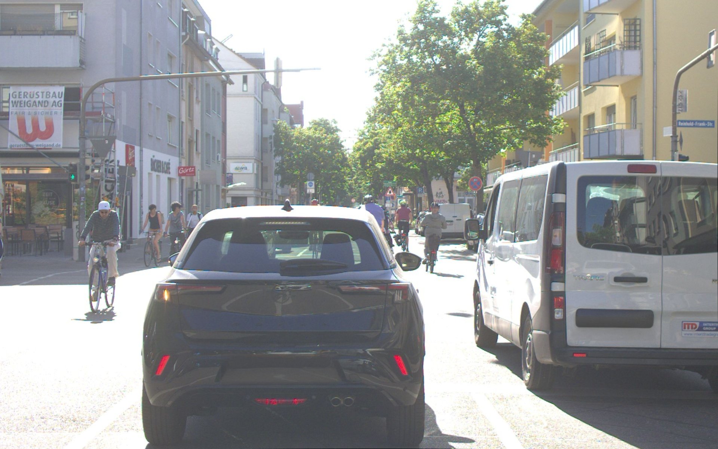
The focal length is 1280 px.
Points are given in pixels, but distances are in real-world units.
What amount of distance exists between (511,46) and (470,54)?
6.31 ft

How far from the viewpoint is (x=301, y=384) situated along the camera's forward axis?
7.50 metres

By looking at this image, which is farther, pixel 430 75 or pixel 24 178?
pixel 430 75

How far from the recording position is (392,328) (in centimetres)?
761

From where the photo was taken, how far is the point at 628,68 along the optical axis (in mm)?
45262

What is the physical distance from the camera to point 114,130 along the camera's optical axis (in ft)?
147

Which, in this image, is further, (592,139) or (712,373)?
(592,139)

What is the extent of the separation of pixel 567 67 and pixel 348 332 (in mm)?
60107

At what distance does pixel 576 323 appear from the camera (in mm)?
9967

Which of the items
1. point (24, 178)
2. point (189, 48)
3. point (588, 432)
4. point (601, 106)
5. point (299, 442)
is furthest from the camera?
point (189, 48)

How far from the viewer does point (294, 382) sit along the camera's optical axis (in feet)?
24.4

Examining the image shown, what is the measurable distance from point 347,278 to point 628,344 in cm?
322

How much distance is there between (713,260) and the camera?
9.99 metres

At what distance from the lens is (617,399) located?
1063cm

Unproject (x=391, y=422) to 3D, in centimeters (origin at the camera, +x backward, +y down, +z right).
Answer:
(-799, 125, 22)

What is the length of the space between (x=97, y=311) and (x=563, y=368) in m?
10.7

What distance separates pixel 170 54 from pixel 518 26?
15.0 metres

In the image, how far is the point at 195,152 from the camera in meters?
64.3

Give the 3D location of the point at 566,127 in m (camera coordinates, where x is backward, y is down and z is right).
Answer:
(-55.94, -4.01, 9.15)

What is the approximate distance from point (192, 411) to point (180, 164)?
165 feet

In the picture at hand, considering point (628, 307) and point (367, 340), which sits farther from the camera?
point (628, 307)

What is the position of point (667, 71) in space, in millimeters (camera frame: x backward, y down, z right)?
(-44754, -5157, 10851)

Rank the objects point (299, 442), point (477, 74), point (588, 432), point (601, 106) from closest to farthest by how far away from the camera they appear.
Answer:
point (299, 442) → point (588, 432) → point (477, 74) → point (601, 106)
